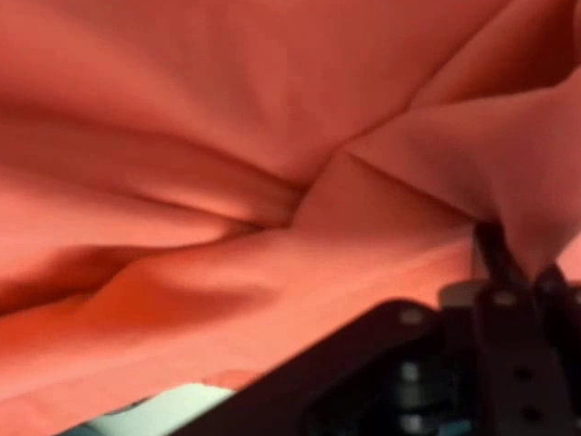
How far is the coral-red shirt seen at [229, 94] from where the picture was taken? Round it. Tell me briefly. Depth: 17 cm.
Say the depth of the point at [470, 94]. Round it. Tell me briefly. About 17 cm from the camera.
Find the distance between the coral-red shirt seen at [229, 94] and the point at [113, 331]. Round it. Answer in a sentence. It comes to 7 cm.
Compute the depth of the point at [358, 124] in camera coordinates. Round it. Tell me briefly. Around 18 cm.
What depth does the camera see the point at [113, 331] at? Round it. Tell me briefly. Looks like 19 cm.
